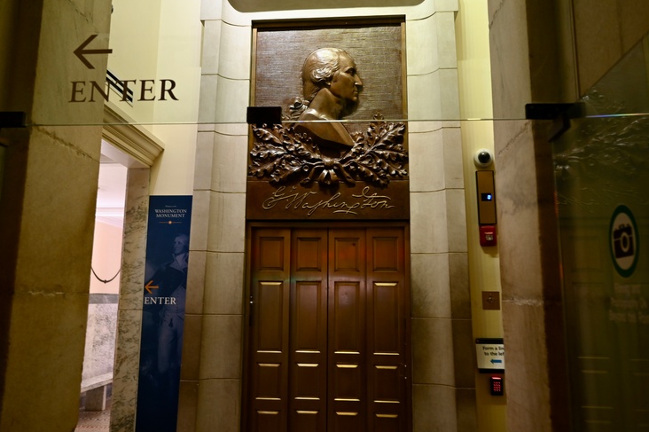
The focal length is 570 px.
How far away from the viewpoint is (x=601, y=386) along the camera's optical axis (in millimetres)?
1662

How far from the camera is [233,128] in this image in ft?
18.1

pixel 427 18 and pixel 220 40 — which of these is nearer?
pixel 220 40

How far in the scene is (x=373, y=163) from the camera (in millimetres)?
5474

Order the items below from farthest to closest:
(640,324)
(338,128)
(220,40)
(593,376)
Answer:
1. (338,128)
2. (220,40)
3. (593,376)
4. (640,324)

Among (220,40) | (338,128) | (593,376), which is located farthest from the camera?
(338,128)

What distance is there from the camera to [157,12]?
2418mm

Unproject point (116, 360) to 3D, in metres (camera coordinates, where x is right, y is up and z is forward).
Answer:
(-1.94, -1.35, 5.28)

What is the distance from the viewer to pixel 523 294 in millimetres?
2068

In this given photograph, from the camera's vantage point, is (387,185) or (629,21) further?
(387,185)

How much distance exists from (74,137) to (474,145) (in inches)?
156

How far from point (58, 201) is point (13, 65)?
0.54 meters

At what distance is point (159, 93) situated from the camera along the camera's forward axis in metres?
1.99

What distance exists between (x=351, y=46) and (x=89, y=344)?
8.81m

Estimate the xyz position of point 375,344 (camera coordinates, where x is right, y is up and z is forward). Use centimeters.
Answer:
(47, -120, 540)

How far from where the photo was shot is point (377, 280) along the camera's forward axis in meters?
5.51

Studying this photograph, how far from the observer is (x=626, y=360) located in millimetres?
1523

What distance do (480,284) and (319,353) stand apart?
1.62 metres

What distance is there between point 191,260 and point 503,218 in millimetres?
3643

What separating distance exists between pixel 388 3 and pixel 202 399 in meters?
4.10

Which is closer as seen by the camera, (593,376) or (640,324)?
(640,324)

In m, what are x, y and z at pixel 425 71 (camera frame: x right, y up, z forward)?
(0.94, 1.35, 5.26)

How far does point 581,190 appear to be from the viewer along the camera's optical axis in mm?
1744
